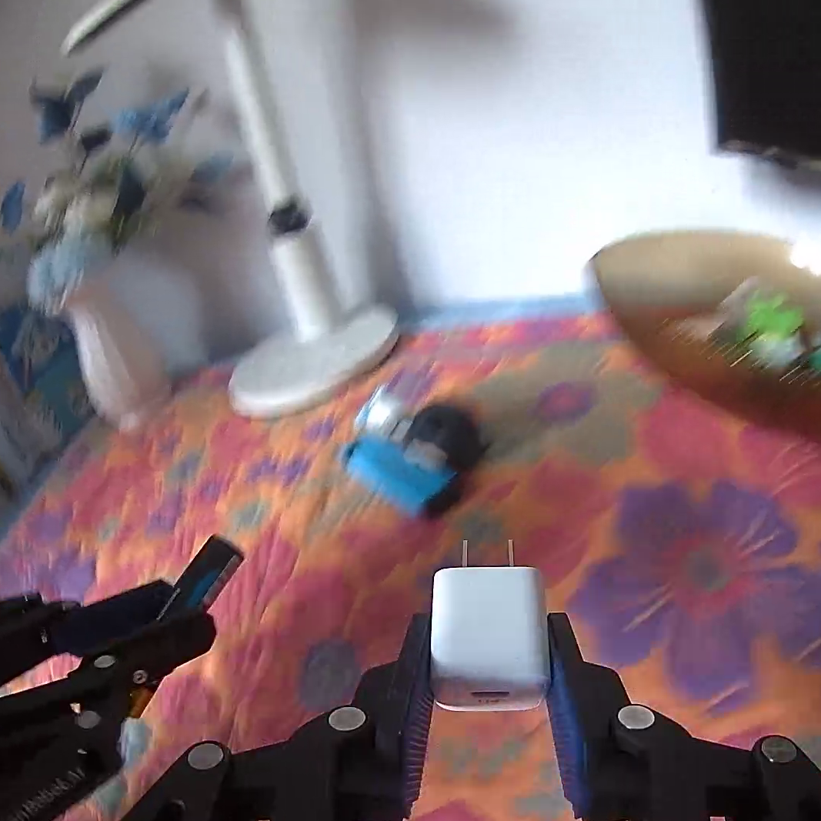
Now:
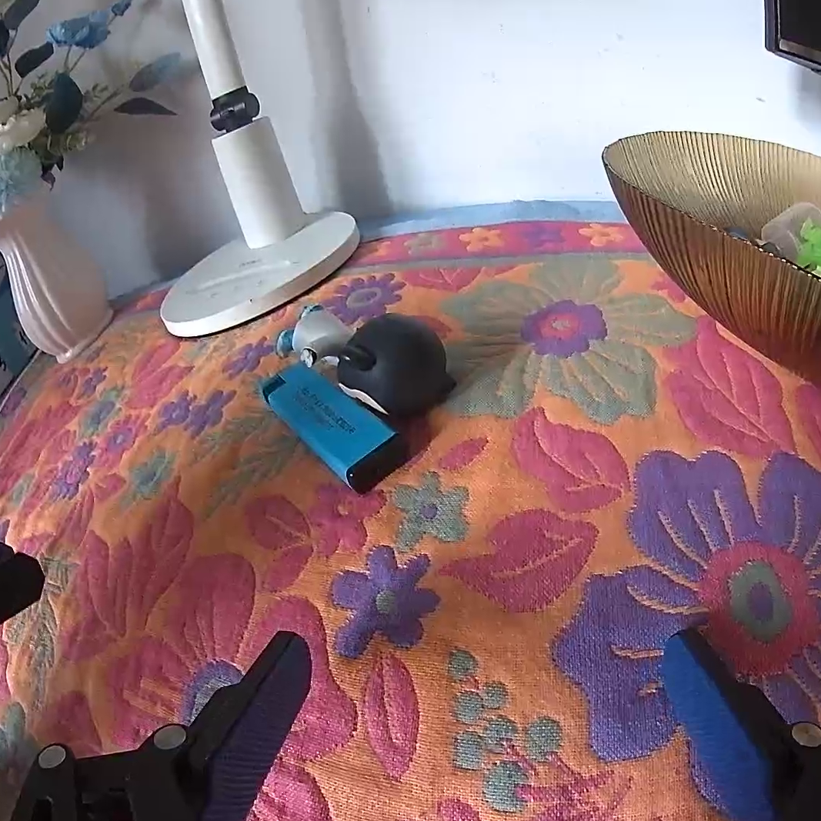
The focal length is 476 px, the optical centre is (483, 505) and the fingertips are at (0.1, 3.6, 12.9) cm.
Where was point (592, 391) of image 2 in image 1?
[587, 444]
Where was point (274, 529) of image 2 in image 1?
[365, 549]
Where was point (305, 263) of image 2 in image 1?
[357, 353]
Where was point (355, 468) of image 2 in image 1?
[423, 506]
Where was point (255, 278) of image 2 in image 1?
[316, 363]
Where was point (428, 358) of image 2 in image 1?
[471, 430]
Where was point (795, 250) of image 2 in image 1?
[741, 323]
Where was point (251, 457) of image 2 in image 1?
[339, 501]
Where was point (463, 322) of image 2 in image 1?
[491, 399]
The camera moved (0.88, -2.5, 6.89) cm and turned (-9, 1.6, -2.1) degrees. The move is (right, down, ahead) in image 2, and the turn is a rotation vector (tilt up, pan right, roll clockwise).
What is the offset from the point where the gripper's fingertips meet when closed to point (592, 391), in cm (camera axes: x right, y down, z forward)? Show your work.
Same point in image 1: (587, 444)
Lens distortion: too large to triangulate
Estimated depth ≈ 17.1 cm
Right of the camera ≈ 4.1 cm
Down from the camera ≈ -4.3 cm
Offset = (right, down, depth) - fingertips = (4.1, -4.3, 17.1) - (0.1, 3.6, 12.9) = (4.0, -7.9, 4.2) cm
Between the fingers? no
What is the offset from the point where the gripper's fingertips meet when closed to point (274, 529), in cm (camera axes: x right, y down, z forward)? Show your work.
Same point in image 1: (365, 549)
Lens distortion: too large to triangulate
Estimated depth ≈ 15.1 cm
Right of the camera ≈ -7.1 cm
Down from the camera ≈ 0.8 cm
Offset = (right, down, depth) - fingertips = (-7.1, 0.8, 15.1) - (0.1, 3.6, 12.9) = (-7.2, -2.8, 2.2) cm
Between the fingers? no
